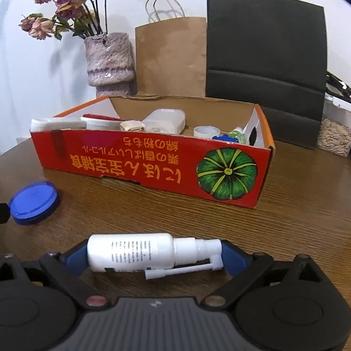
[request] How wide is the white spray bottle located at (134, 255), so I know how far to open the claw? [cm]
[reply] About 3cm.
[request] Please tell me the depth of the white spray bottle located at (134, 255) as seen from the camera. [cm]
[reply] About 12cm.
